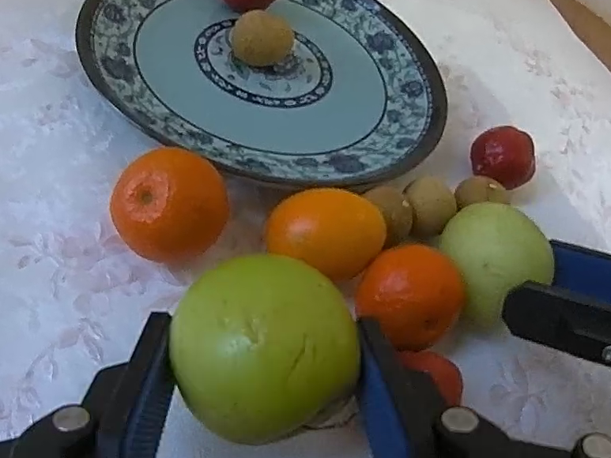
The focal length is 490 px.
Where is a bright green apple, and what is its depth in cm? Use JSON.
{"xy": [264, 338], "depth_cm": 9.2}
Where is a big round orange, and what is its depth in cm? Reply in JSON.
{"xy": [167, 206], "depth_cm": 13.4}
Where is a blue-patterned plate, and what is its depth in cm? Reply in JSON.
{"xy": [352, 110], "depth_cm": 21.7}
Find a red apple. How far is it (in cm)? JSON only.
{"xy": [501, 152], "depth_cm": 20.0}
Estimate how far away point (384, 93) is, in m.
0.230
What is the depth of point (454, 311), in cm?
14.3
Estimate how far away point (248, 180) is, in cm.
16.1
